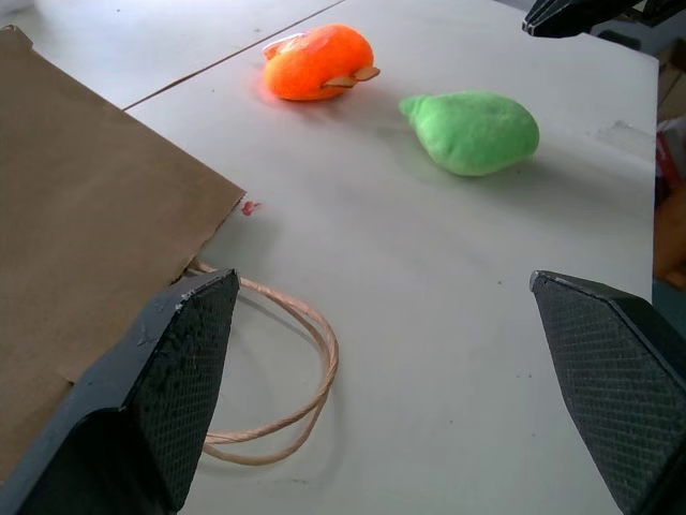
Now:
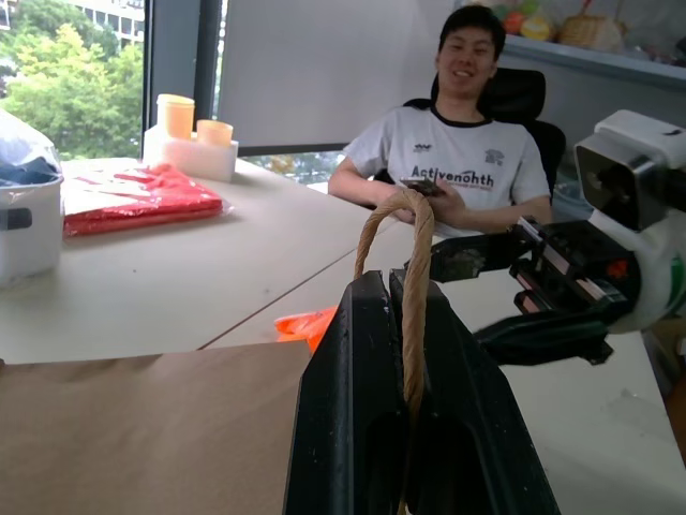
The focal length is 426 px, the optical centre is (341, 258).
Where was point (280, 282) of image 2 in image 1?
[272, 21]
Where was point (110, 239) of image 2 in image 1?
out of view
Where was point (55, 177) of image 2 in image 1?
out of view
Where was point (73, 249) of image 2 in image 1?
out of view
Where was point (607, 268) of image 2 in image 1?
out of view
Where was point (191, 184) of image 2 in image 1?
out of view
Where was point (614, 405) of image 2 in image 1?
[604, 132]
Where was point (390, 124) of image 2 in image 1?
out of view
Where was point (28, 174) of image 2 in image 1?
out of view
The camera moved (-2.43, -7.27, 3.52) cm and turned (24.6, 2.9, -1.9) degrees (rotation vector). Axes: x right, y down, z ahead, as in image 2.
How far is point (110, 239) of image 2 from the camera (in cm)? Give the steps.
Same point in image 1: out of view, so can't triangulate
Estimated depth ≈ 47.4 cm
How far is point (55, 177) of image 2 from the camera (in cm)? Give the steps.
Same point in image 1: out of view, so can't triangulate
Estimated depth ≈ 37.7 cm
